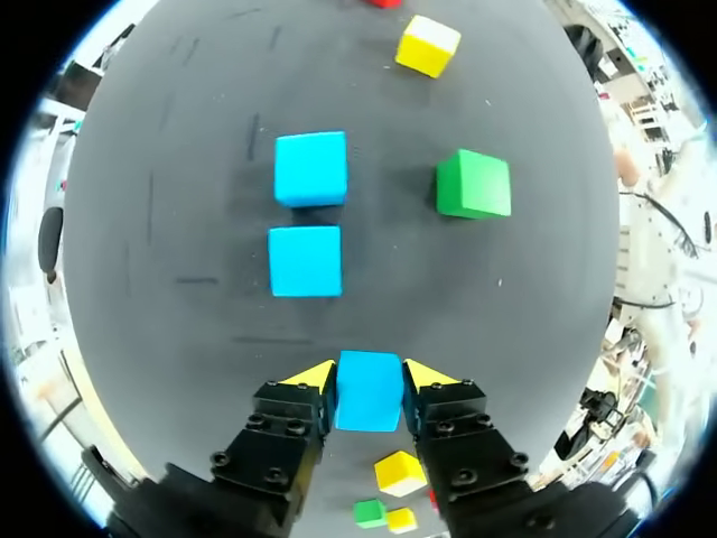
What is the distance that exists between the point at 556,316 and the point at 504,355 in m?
0.06

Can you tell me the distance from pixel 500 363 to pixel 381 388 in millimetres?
117

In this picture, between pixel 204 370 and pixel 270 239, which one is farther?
pixel 204 370

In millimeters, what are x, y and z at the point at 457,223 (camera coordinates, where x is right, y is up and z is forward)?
(53, 30, 132)

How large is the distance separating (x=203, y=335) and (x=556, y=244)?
0.878 ft

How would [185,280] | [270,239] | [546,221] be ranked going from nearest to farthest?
[270,239] → [185,280] → [546,221]

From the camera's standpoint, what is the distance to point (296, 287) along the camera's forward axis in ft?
0.32

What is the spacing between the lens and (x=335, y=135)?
0.09m

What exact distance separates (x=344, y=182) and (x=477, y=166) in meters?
0.06

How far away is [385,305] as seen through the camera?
134 millimetres

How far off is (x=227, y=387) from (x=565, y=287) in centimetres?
28.0

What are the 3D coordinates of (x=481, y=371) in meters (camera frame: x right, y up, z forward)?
(0.084, -0.073, 0.152)

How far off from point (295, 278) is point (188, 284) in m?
0.09

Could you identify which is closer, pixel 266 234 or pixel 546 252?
pixel 266 234

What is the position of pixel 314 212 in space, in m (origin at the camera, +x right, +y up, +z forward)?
(-0.030, 0.033, 0.121)

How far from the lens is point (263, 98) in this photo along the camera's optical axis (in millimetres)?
105

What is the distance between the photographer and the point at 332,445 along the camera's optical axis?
148mm

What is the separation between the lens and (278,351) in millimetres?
131

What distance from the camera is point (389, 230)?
128 millimetres

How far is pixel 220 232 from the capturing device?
116mm

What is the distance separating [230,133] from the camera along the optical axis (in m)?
0.11

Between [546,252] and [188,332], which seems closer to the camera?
[188,332]

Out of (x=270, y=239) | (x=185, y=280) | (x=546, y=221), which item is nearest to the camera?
(x=270, y=239)
